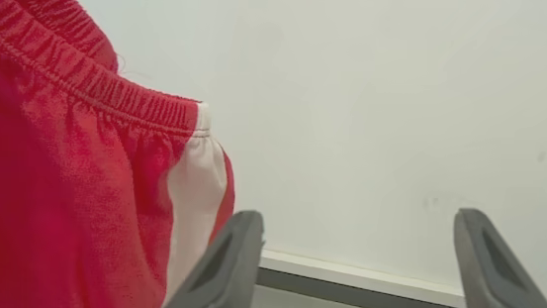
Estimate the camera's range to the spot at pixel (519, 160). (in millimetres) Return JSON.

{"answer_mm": 470}

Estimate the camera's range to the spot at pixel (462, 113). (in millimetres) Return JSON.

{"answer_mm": 482}

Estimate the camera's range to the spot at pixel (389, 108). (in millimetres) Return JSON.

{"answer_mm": 521}

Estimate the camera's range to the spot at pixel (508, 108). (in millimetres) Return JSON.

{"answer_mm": 456}

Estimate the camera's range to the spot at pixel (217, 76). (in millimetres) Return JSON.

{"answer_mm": 615}

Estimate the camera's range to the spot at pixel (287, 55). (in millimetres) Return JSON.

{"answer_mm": 557}

